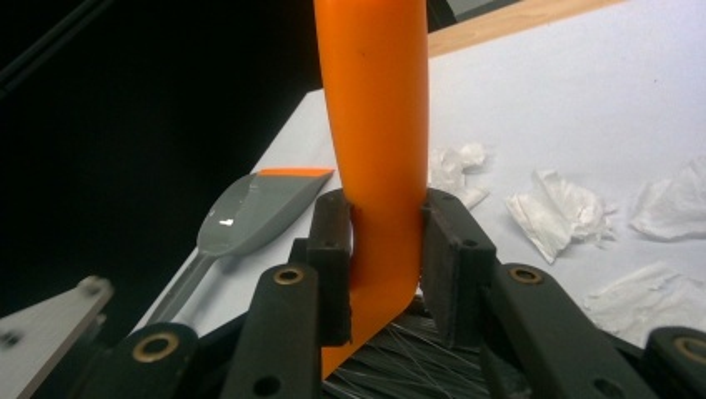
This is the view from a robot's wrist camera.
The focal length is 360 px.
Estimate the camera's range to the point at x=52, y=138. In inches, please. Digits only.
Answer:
25.8
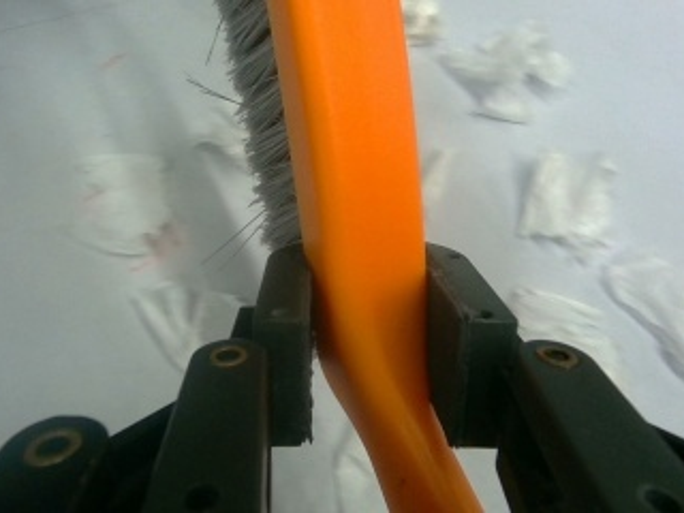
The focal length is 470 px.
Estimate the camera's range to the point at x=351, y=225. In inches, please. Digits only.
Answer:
3.4
